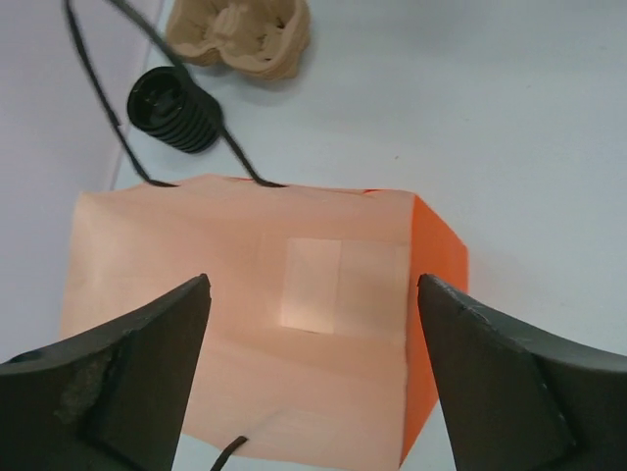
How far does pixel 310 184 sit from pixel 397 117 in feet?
0.421

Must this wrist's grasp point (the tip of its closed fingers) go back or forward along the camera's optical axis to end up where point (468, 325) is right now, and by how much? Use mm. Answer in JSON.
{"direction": "back", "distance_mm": 49}

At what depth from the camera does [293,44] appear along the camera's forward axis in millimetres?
434

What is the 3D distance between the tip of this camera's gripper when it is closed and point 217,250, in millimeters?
65

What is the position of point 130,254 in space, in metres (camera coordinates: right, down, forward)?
(-0.107, 0.009, 0.218)

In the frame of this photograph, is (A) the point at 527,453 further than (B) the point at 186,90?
No

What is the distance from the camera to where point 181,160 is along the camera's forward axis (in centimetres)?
56.7

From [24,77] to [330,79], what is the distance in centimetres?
41.1

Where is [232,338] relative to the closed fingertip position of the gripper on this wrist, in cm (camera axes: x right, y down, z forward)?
(-3.9, 3.1, 3.7)

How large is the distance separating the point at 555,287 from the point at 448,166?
0.513 ft

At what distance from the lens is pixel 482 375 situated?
0.092 metres

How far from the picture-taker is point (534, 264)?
0.361 meters

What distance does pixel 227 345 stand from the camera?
187 millimetres

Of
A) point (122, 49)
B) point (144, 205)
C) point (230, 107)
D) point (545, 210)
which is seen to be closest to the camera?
point (144, 205)

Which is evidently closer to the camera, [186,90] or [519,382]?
[519,382]

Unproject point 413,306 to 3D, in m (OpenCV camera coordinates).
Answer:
(0.039, 0.028, 0.156)

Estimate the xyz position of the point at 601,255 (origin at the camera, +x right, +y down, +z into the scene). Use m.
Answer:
(0.255, 0.015, 0.340)

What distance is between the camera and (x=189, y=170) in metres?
0.558

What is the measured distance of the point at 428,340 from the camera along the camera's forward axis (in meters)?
0.136

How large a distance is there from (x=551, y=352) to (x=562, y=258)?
332 millimetres

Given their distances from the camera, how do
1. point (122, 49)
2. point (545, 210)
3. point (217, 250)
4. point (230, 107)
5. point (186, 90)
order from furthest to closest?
point (122, 49) → point (230, 107) → point (186, 90) → point (545, 210) → point (217, 250)

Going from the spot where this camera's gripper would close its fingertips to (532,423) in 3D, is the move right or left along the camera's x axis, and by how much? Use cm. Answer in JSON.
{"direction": "right", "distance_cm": 4.3}

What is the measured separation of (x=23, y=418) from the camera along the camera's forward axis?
5.6 cm

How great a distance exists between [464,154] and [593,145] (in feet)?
0.367

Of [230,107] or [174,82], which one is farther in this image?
[230,107]

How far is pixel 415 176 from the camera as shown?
41.8cm

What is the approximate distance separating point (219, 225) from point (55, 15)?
0.542 m
